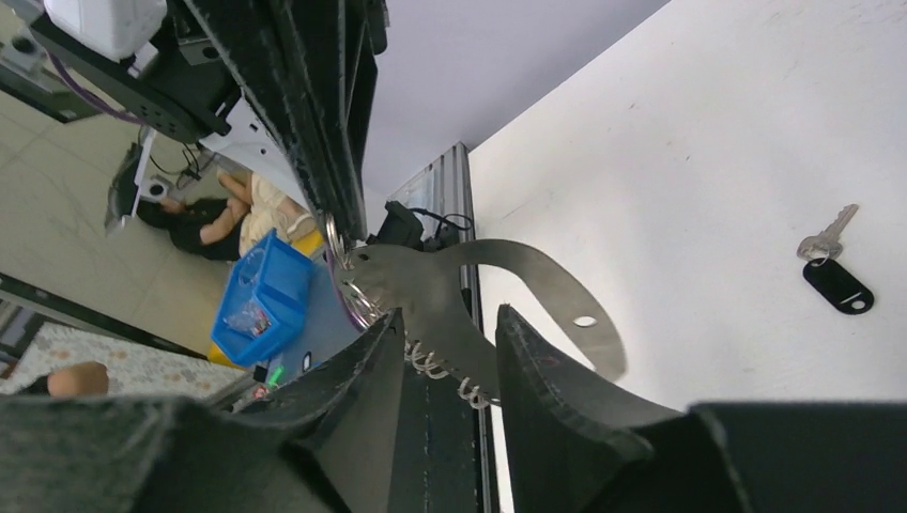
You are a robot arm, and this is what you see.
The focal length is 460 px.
| the tag seen at column 845, row 293 lateral offset from jaws | Right 26.6 centimeters |
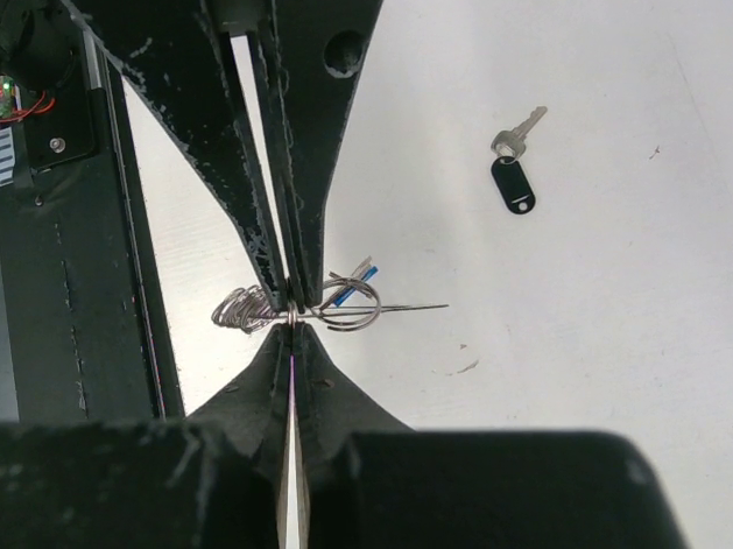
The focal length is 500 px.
| the black key tag lateral offset from jaws | Right 16.5 centimeters |
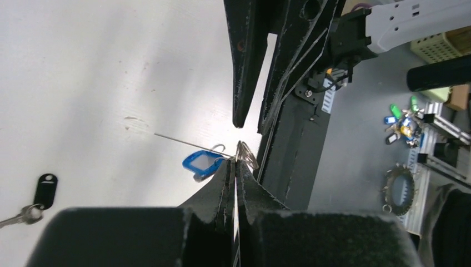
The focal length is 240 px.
| the tag seen at column 44, row 194 lateral offset from jaws | Left 25.8 centimeters |
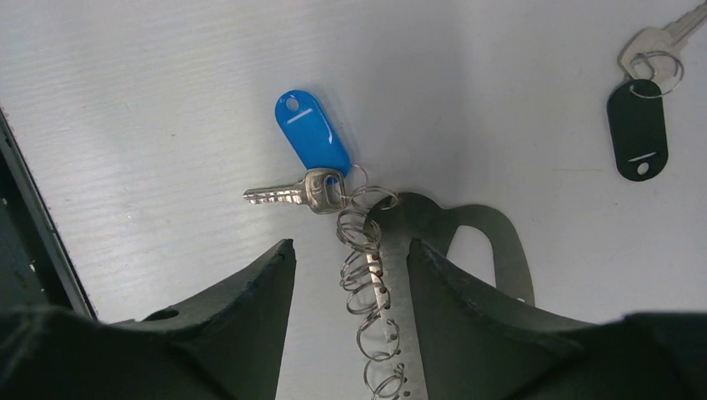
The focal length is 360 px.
| the silver key seen at column 313, row 192 lateral offset from jaws | Left 1.9 centimeters |
